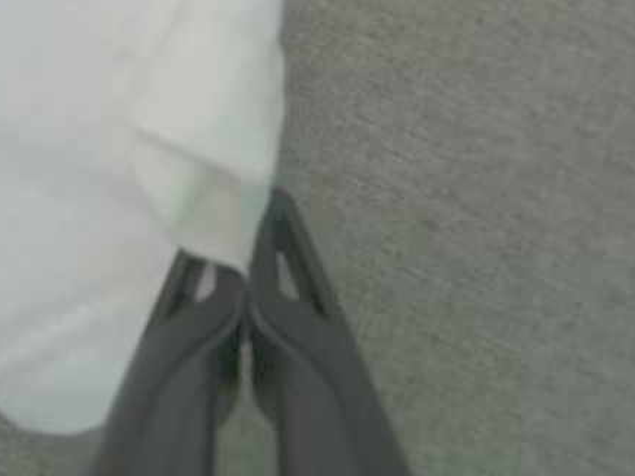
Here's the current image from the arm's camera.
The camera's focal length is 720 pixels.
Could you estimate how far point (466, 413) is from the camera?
142 mm
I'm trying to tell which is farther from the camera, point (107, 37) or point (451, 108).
Point (451, 108)
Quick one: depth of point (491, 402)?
143 mm
